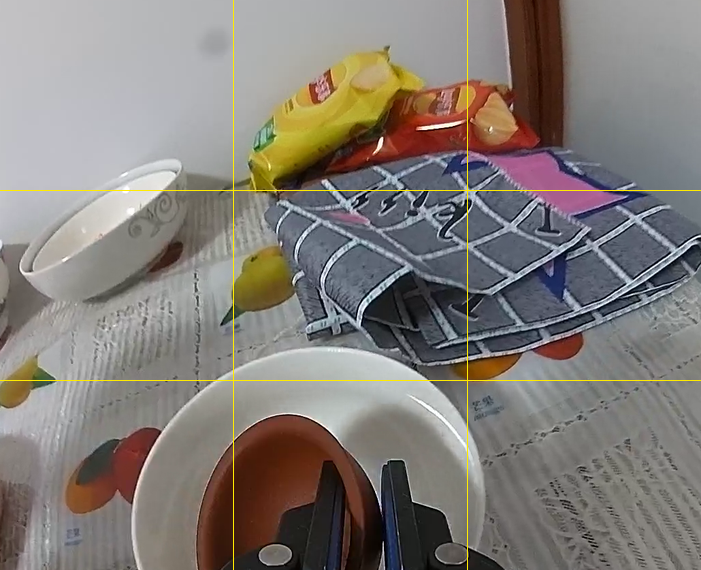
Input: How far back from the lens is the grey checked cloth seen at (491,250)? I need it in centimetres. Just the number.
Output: 24.6
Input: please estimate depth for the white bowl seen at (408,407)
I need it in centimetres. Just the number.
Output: 14.7
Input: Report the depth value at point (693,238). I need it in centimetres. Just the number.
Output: 19.3
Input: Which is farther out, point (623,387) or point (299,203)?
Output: point (299,203)
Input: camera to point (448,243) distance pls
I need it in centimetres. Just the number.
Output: 25.6
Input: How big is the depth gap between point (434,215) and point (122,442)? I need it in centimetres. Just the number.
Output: 6.2
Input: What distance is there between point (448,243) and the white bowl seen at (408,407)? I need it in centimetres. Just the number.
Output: 13.6
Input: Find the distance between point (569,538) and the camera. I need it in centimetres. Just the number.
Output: 13.3
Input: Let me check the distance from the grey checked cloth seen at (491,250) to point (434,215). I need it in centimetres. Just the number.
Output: 5.2
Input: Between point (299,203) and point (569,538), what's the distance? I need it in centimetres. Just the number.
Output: 26.1
